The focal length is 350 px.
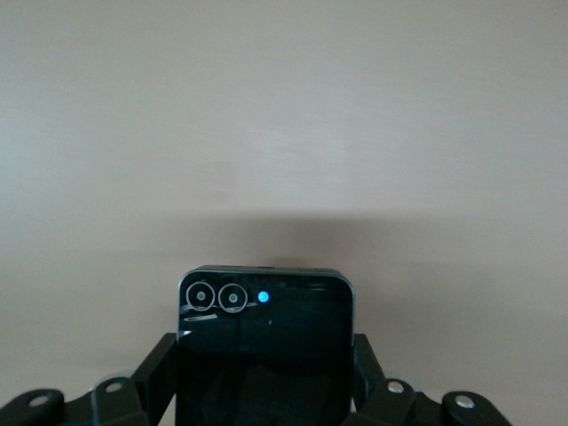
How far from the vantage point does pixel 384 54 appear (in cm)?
22.0

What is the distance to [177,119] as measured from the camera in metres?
0.23

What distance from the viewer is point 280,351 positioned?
0.446 ft

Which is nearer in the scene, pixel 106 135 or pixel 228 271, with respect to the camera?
pixel 228 271

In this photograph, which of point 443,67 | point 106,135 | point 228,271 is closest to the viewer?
point 228,271

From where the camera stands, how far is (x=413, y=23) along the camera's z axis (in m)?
0.22

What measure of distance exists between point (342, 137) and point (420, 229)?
80 mm

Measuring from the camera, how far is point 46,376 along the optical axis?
10.26 inches

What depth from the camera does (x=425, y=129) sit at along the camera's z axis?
0.22 m

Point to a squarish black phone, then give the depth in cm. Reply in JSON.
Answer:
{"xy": [264, 346], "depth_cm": 13.6}

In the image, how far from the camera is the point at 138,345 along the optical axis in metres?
0.25

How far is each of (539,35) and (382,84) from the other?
0.10 m

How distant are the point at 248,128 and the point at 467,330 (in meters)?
0.20

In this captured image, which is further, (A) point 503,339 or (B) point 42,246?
(B) point 42,246

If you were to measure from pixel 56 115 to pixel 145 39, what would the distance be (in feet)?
0.28

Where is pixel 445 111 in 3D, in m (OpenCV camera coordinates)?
(0.102, -0.068, 0.220)

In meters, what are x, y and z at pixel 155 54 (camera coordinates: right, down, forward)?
(-0.089, -0.110, 0.232)

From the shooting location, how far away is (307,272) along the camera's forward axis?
0.456 ft
